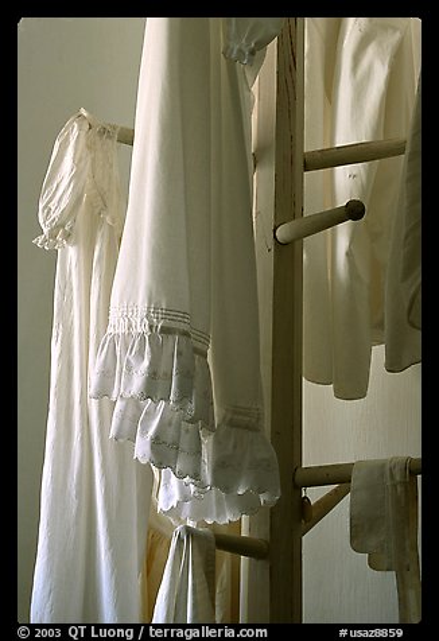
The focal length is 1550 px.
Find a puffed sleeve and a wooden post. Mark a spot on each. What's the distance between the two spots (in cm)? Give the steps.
Puffed sleeve: at (63, 183), depth ~ 281.2 cm
Wooden post: at (286, 319), depth ~ 282.1 cm
Gap in the image plane ~ 47.4 cm
Depth gap = 282.1 - 281.2 = 0.9 cm
Distance = sqrt(gap in the image plane**2 + depth gap**2) = sqrt(47.4**2 + 0.9**2) = 47.4 cm
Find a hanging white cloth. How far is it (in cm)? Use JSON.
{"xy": [76, 422], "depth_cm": 275.8}
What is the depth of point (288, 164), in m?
2.903
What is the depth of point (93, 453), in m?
2.751
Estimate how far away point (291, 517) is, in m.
2.757
